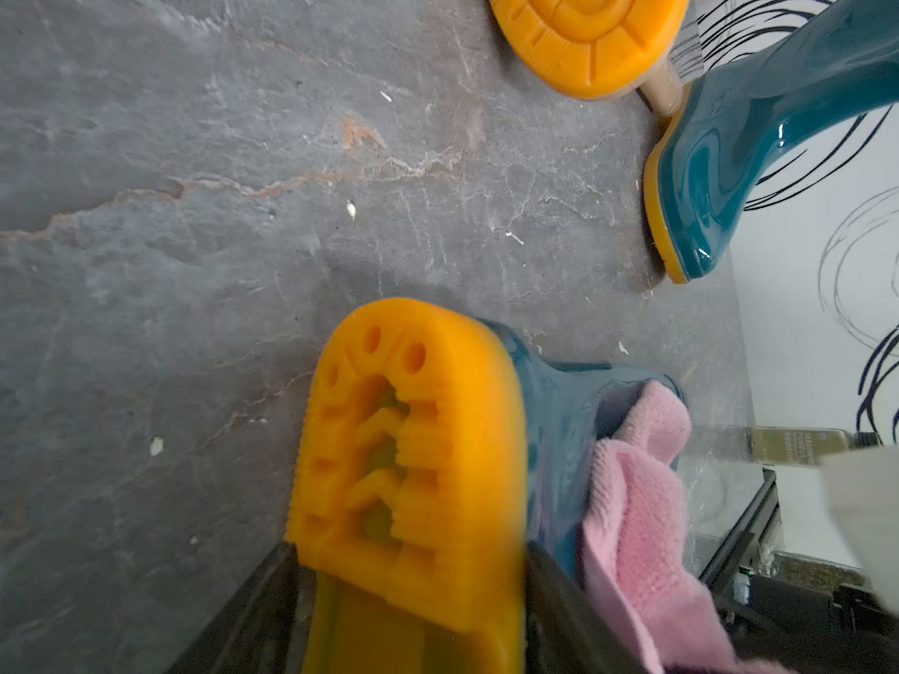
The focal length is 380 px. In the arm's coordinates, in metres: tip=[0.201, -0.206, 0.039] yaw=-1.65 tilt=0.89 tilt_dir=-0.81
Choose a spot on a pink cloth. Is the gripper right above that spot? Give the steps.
Pink cloth: at (656, 607)
Spot straight below the gripper: (408, 554)
Offset right in the picture ≈ 0.118 m
Offset up in the picture ≈ -0.043 m
Picture right, in the arm's axes = (cos(yaw), sin(yaw)) = (cos(-1.65), sin(-1.65)) = (-0.079, -0.997)
Picture up, in the arm's axes = (-sin(yaw), cos(yaw)) = (0.997, -0.079)
Move = offset right * picture right + offset up * picture up = 0.118 * (-0.079, -0.997) + (-0.043) * (0.997, -0.079) = (-0.052, -0.114) m
New position = tip + move = (0.201, -0.206) + (-0.052, -0.114) = (0.149, -0.320) m
Length of the move = sqrt((-0.052)^2 + (-0.114)^2) = 0.125 m
Lined up (within 0.02 m)? 0.125 >= 0.02, so no
